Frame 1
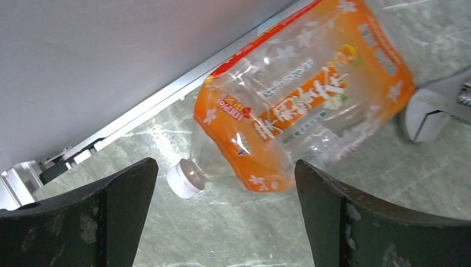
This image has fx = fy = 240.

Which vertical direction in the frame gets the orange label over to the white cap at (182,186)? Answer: down
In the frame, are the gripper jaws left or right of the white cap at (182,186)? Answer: right
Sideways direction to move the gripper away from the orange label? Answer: left
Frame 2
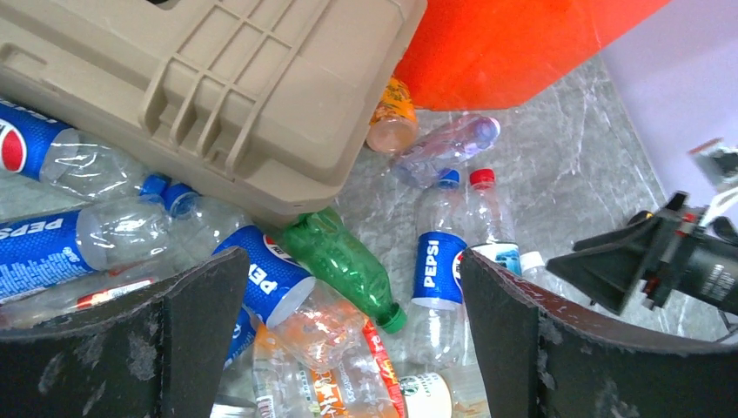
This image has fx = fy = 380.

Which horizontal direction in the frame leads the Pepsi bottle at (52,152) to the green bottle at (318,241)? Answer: right
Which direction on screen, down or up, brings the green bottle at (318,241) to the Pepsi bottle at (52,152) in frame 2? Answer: up
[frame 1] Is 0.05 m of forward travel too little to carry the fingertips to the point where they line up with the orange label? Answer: nope
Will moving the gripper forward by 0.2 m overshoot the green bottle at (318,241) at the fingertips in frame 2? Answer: yep
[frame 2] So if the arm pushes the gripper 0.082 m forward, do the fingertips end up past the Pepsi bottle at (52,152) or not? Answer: nope
